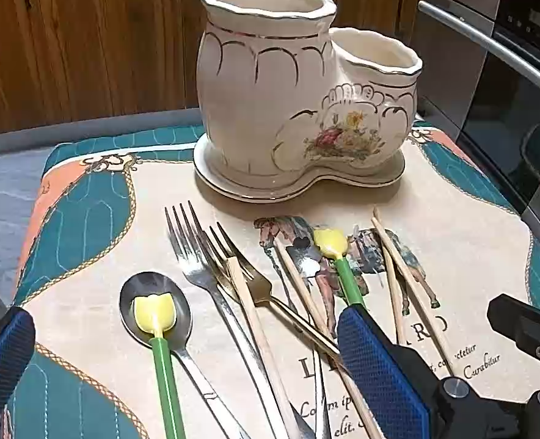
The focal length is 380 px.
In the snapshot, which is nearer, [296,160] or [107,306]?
[107,306]

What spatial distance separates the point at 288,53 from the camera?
0.199 m

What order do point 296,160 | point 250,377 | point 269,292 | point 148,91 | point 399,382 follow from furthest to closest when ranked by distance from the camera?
point 148,91, point 296,160, point 269,292, point 250,377, point 399,382

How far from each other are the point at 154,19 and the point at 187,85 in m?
0.243

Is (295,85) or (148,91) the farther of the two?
(148,91)

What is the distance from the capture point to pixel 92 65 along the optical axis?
0.946 meters

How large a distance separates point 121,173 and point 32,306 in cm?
13.7

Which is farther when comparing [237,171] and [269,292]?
[237,171]

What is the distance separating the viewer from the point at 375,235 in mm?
287

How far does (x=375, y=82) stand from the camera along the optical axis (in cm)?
24.0

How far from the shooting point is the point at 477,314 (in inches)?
9.57

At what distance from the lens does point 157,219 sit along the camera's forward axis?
10.46 inches

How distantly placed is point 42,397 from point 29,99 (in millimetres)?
1099

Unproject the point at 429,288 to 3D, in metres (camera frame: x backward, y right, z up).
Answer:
(-0.256, 0.119, -0.050)

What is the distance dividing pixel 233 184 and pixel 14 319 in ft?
0.669

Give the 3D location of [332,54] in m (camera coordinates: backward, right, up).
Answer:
(-0.227, 0.045, 0.106)

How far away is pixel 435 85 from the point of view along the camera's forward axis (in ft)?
2.136

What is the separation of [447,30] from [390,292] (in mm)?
560

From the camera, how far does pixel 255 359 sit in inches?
8.04

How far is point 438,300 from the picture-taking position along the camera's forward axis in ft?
0.818

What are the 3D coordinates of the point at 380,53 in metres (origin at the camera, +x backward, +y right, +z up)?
(-0.281, 0.098, 0.133)

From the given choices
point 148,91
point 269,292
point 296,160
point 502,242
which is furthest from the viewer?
point 148,91

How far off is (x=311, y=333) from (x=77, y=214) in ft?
0.613
